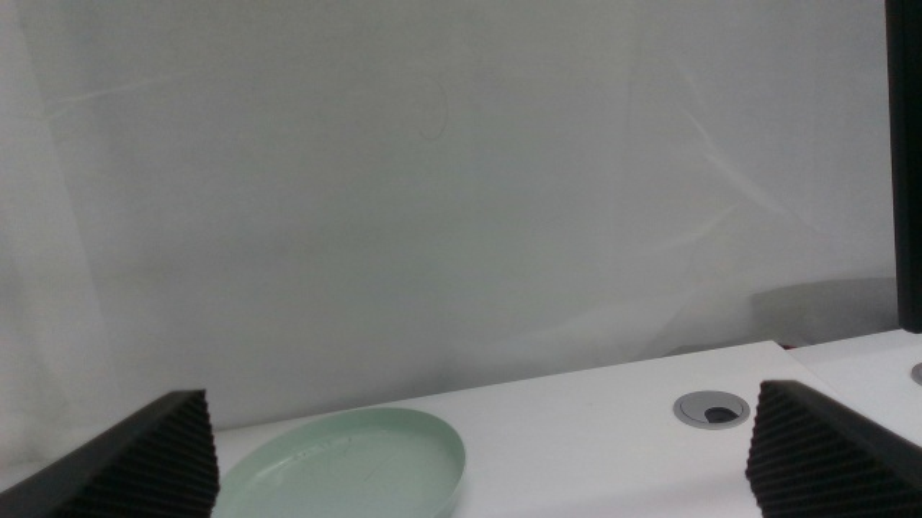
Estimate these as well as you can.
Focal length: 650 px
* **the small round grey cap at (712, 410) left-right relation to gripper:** Right.
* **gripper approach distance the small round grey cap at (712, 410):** 34.0 centimetres.
